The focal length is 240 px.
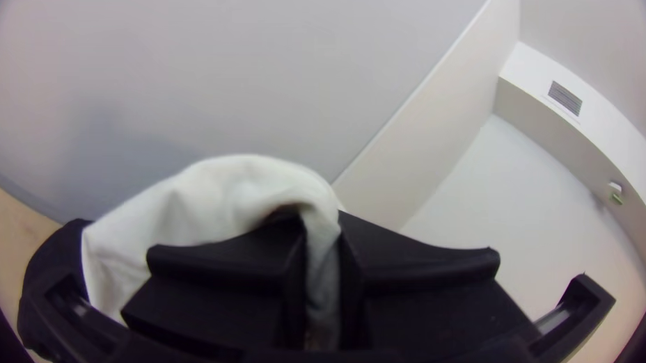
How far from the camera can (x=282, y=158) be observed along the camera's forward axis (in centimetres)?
46.1

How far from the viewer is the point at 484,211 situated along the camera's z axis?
1.140 meters

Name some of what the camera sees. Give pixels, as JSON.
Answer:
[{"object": "white cloth", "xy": [227, 192]}]

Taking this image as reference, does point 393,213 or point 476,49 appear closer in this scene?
point 476,49

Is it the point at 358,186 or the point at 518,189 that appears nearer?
the point at 358,186

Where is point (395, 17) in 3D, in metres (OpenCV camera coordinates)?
(0.144, -0.319, 0.375)

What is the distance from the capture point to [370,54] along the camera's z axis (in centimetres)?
41.0

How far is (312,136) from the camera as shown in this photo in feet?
1.539

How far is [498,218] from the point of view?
108.8 centimetres

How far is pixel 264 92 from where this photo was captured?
344mm

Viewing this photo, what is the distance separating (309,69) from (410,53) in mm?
273

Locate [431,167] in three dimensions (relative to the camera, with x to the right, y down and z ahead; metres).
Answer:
(0.490, -0.055, 0.999)

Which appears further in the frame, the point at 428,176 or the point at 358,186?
the point at 428,176

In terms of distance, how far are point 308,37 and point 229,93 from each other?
0.489ft

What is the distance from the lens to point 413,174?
90.0cm

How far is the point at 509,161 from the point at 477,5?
97.2cm

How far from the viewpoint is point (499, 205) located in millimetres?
1097

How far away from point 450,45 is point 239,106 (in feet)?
1.961
